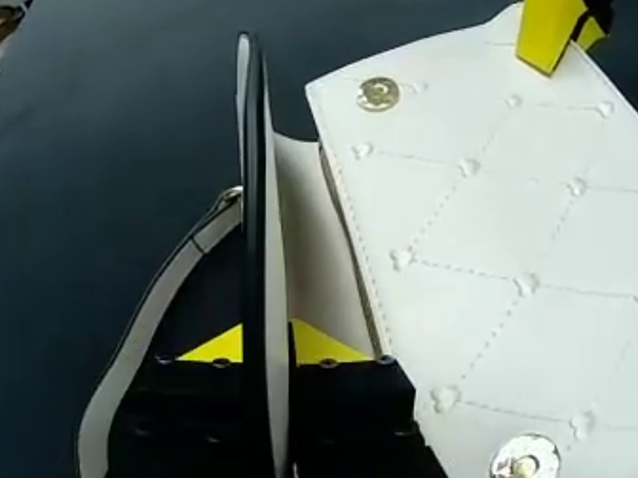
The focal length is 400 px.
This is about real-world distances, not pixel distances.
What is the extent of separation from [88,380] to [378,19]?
0.31m

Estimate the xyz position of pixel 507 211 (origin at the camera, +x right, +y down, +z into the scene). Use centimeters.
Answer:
(6.6, -0.8, 12.9)

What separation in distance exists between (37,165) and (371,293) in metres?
0.30

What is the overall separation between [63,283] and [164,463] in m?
0.18

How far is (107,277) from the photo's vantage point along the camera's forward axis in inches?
7.90

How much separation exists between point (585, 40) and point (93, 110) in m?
0.35

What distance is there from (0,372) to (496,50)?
323 millimetres

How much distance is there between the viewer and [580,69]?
137 mm

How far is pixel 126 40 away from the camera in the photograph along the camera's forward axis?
0.35 m

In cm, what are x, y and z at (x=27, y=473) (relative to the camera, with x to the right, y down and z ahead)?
(-14.6, 13.4, 14.5)

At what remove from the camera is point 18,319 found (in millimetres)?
196

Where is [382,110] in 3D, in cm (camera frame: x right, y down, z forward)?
(2.8, -5.3, 16.2)

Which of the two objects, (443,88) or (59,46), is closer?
(443,88)

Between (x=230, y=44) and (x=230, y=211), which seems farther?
(x=230, y=44)

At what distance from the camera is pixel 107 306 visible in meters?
0.19

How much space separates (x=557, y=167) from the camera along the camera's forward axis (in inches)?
5.13

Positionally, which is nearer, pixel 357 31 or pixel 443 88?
pixel 443 88

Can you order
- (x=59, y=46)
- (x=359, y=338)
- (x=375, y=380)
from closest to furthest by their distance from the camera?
(x=375, y=380), (x=359, y=338), (x=59, y=46)

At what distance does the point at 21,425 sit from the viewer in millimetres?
159

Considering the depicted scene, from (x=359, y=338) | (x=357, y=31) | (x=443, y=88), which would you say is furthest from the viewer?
(x=357, y=31)

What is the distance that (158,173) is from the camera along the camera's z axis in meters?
0.23

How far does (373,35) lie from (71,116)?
0.27 meters

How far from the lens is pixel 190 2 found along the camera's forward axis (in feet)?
1.20
